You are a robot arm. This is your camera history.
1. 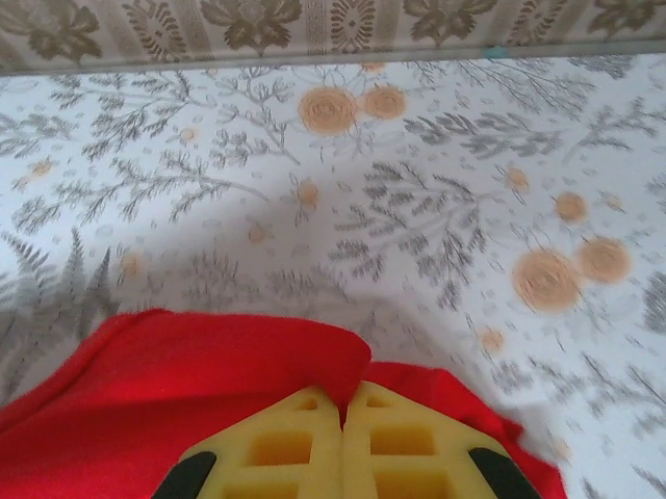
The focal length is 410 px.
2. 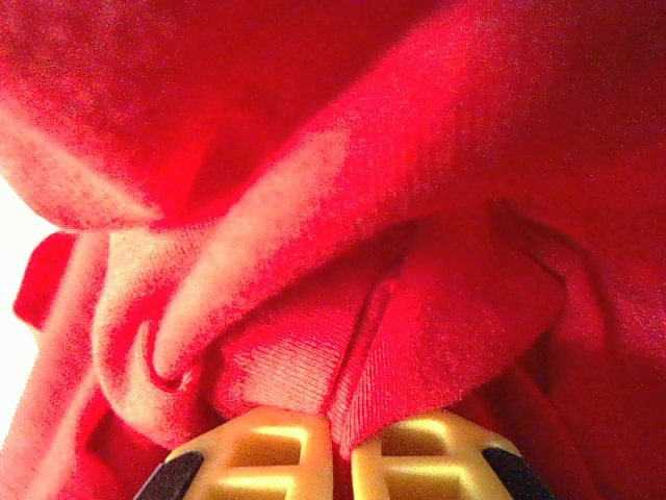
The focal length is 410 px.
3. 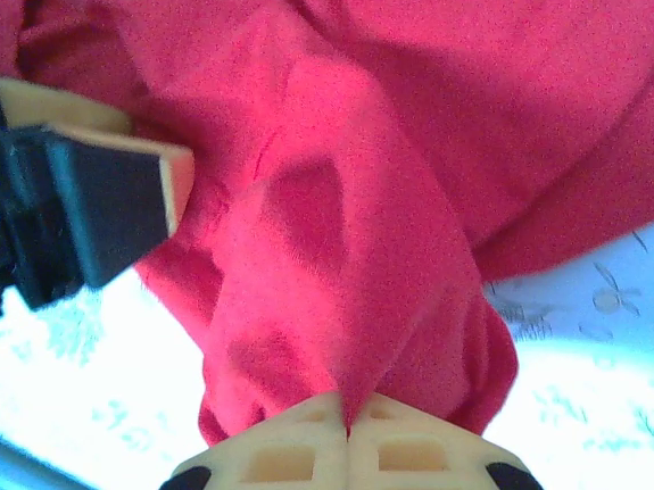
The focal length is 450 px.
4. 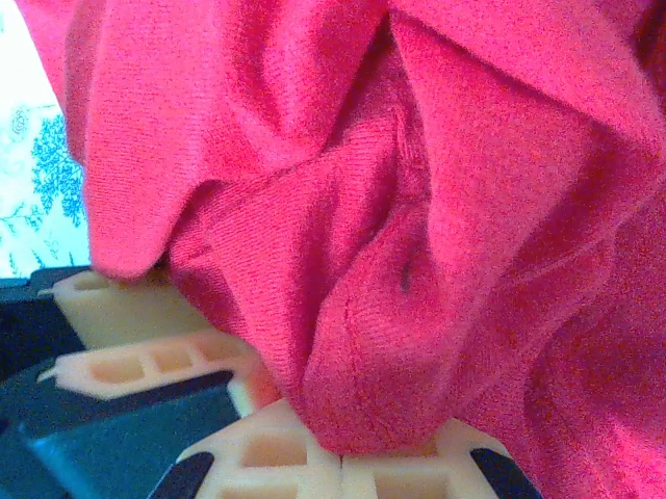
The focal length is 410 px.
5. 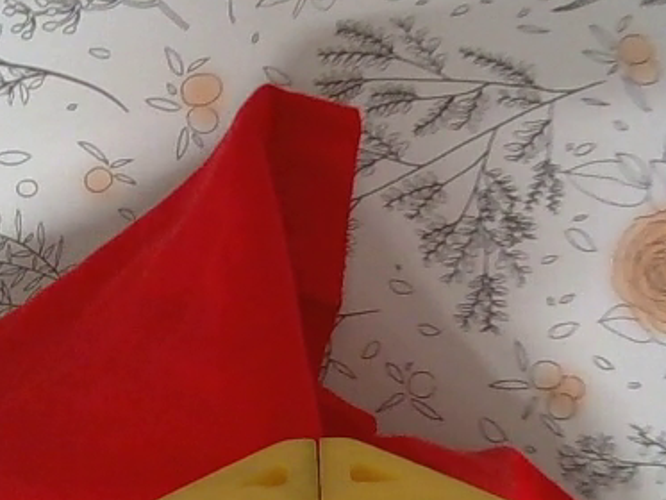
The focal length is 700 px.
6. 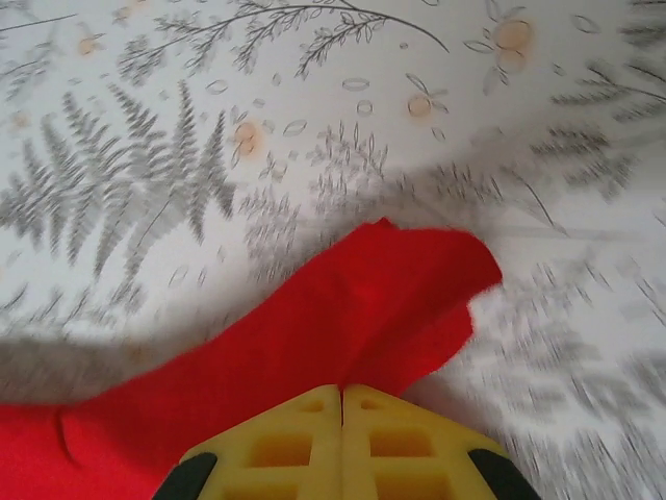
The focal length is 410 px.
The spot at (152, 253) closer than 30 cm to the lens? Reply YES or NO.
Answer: YES
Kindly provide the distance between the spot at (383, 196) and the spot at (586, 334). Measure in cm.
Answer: 9.3 cm
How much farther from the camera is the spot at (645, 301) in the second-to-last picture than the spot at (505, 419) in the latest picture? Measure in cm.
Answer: 5.5 cm
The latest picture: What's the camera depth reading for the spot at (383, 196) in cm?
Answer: 17.0 cm
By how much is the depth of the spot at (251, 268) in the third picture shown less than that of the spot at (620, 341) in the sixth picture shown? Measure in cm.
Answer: 3.2 cm
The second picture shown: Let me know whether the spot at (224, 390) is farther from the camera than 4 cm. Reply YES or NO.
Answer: YES
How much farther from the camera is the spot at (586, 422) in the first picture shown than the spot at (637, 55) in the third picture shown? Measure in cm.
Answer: 6.8 cm
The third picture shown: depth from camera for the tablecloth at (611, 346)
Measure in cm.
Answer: 16.2 cm
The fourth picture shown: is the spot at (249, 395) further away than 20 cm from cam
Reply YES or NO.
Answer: NO
